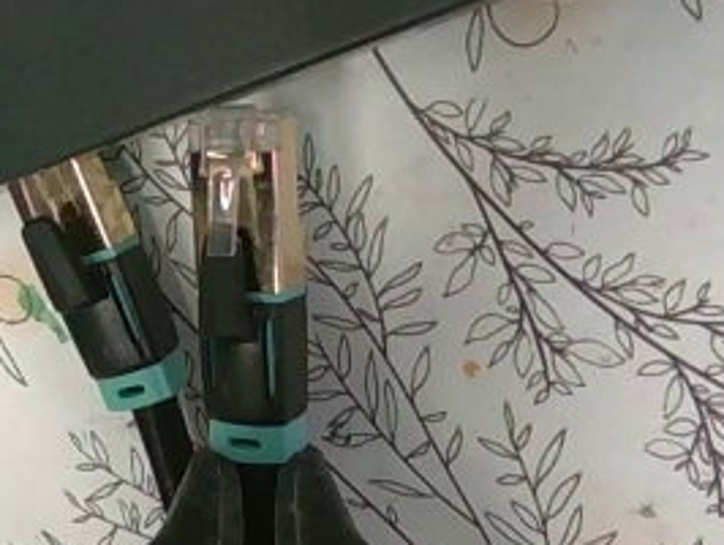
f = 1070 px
Query: What's the depth to the spot at pixel (600,208)?
Result: about 5.4 inches
Query: What's the depth to the spot at pixel (63,404)?
Result: about 6.5 inches
Query: What's the depth to the spot at pixel (396,341)?
Result: about 5.8 inches
Query: What's the depth to the spot at pixel (556,502)?
Result: about 5.8 inches
Query: What's the depth to the spot at pixel (689,25)?
Result: about 5.1 inches
Query: What's the depth to the spot at pixel (355,369)?
Result: about 5.9 inches
